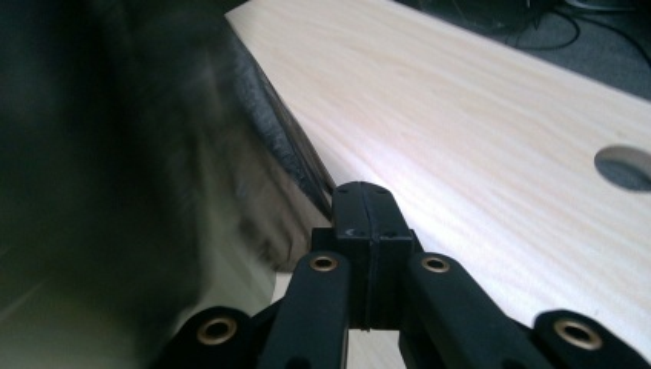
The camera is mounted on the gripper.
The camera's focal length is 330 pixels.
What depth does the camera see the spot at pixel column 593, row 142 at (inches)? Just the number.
11.4
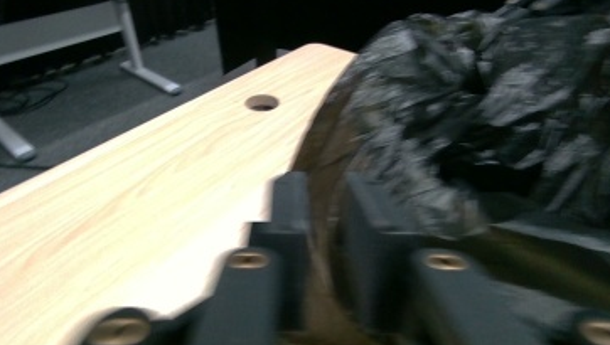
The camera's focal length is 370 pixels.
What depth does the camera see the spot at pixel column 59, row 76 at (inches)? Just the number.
78.9
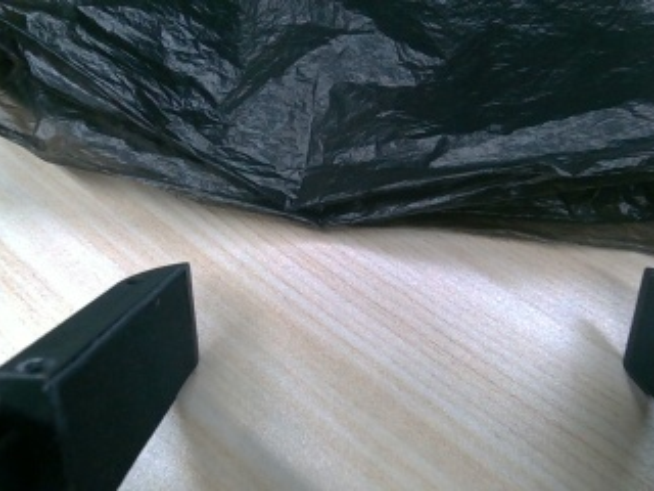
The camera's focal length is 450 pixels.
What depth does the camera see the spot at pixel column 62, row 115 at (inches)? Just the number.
4.9
